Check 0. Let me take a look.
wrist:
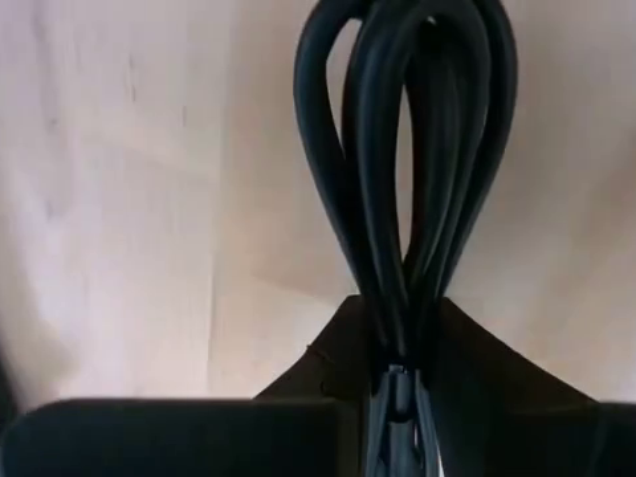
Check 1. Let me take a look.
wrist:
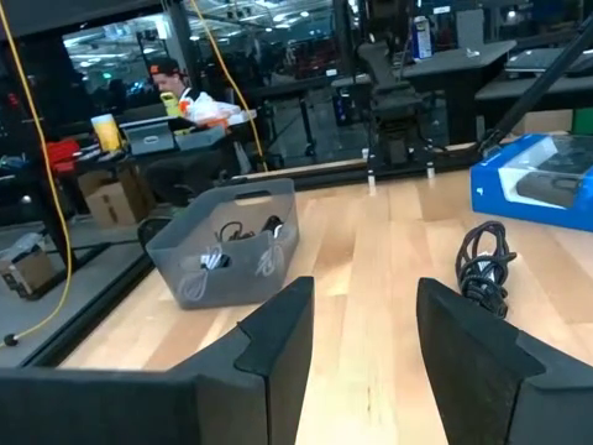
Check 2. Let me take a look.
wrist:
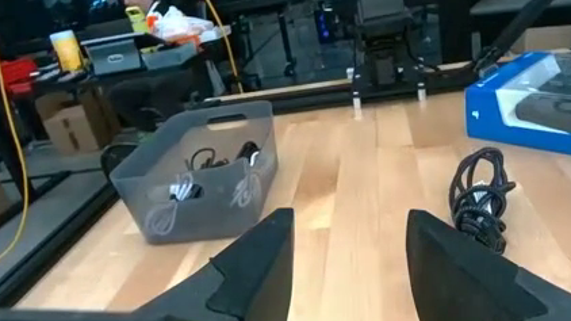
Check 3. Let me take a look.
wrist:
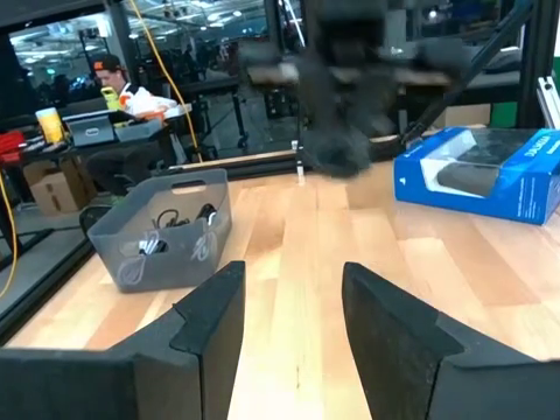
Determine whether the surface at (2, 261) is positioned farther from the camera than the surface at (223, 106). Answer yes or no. No
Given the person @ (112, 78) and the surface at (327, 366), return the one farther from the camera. The person @ (112, 78)
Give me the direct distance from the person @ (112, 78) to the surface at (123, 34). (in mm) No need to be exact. 833 mm
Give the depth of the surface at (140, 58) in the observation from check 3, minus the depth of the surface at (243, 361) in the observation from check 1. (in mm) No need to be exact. 3019 mm
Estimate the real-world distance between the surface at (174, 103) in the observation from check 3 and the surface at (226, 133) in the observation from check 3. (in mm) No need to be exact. 1408 mm
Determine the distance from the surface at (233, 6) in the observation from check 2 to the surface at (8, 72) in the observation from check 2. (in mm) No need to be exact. 1772 mm
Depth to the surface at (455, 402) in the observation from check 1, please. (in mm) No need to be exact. 77 mm
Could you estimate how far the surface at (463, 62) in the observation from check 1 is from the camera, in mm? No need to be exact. 1122 mm
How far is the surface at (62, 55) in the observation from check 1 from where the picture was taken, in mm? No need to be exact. 3250 mm
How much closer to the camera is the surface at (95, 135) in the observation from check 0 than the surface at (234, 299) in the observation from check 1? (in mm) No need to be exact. 336 mm
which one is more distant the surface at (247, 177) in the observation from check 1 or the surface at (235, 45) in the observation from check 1 The surface at (235, 45) in the observation from check 1
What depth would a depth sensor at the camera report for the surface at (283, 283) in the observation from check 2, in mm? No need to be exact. 88 mm
